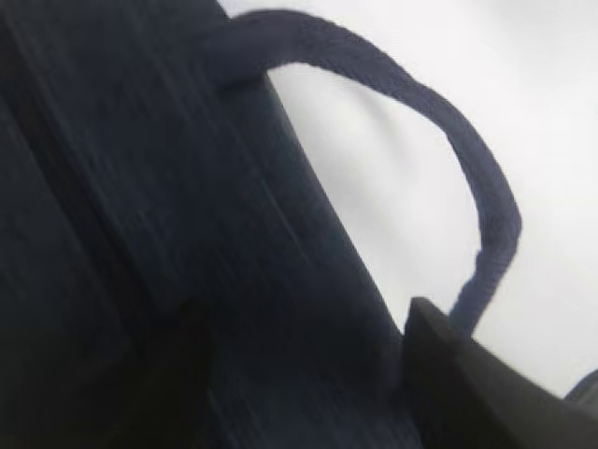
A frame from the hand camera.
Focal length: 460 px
Quick one: the spot at (177, 275) nearer the lens than the spot at (376, 182)? Reply YES or NO.

YES

If I'm looking through this camera, how far away is the spot at (128, 419)? A rough figure will do.

0.07 meters from the camera.

By how much does the camera's distance to the spot at (568, 113) exceed its distance to the spot at (203, 361)? A rough figure will do.

About 0.23 meters further away.

If I'm looking through this camera, how far away is the spot at (155, 354)? A rough figure will do.

Looks like 0.09 meters.

